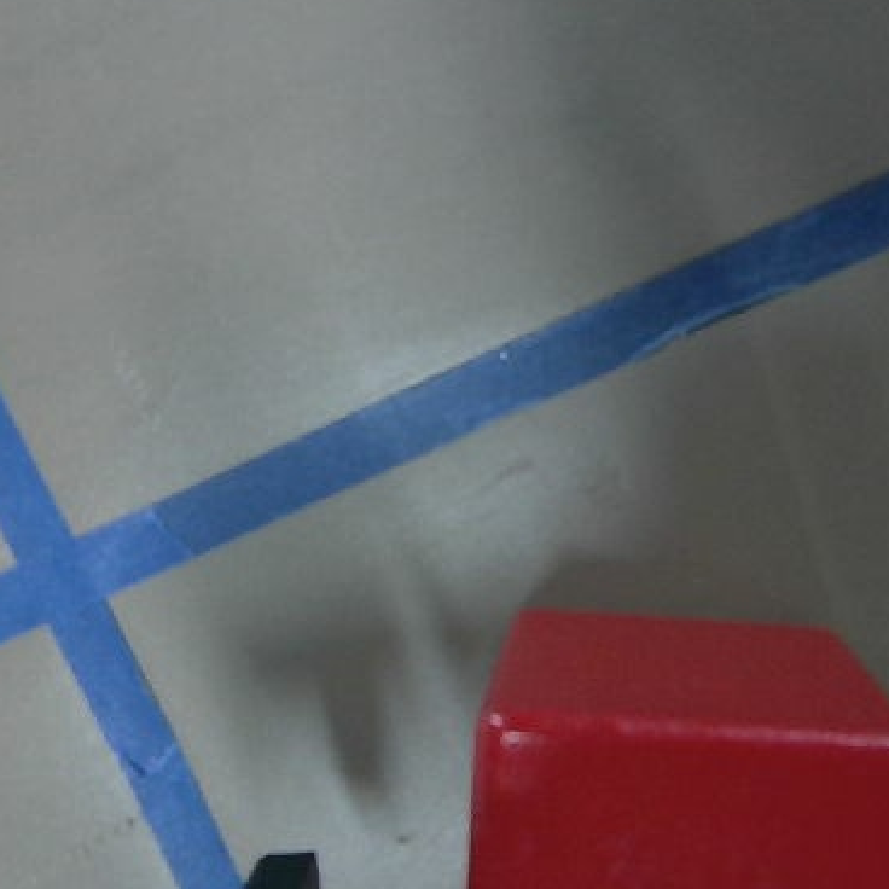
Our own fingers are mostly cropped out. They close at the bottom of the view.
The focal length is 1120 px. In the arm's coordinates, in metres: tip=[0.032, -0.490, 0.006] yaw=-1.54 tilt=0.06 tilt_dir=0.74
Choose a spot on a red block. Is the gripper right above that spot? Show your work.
Red block: at (701, 841)
Going straight down, the gripper lands at: (651, 872)
Error right in the picture: about 0.005 m
Error up in the picture: about 0.020 m
Picture right, in the arm's axes = (cos(yaw), sin(yaw)) = (cos(-1.54), sin(-1.54)) = (0.031, -1.000)
Picture up, in the arm's axes = (-sin(yaw), cos(yaw)) = (1.000, 0.031)
Move = error right * picture right + error up * picture up = 0.005 * (0.031, -1.000) + 0.020 * (1.000, 0.031) = (0.020, -0.004) m
New position = tip + move = (0.032, -0.490) + (0.020, -0.004) = (0.052, -0.494) m
Distance to move = sqrt(0.020^2 + (-0.004)^2) = 0.02040 m
Lined up (within 0.02 m)? 0.02040 >= 0.02, so no
